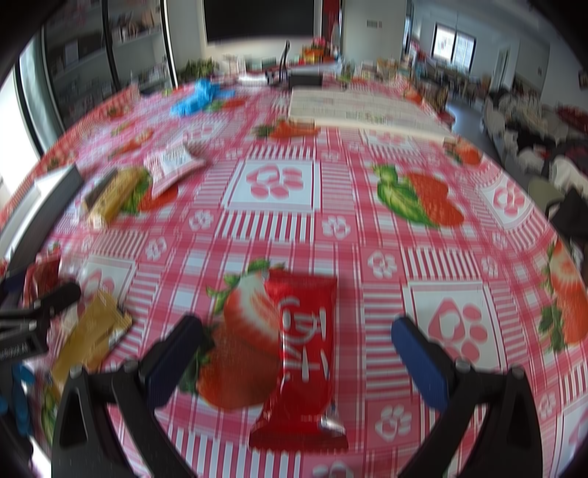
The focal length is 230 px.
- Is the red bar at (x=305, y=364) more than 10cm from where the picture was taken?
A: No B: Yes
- A
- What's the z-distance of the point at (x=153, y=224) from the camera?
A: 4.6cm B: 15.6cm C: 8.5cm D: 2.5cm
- B
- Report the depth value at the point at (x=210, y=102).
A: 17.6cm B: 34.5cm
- B
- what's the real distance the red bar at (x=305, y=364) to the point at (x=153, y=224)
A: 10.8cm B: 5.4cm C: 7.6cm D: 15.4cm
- D
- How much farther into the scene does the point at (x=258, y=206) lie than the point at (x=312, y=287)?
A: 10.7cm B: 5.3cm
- B
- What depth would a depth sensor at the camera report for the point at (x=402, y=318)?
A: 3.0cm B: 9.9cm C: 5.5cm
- B
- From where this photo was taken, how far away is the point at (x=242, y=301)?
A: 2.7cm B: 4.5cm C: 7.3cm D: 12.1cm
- D
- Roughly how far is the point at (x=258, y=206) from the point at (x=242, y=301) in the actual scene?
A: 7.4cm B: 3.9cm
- A
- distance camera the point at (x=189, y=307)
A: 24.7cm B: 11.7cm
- B
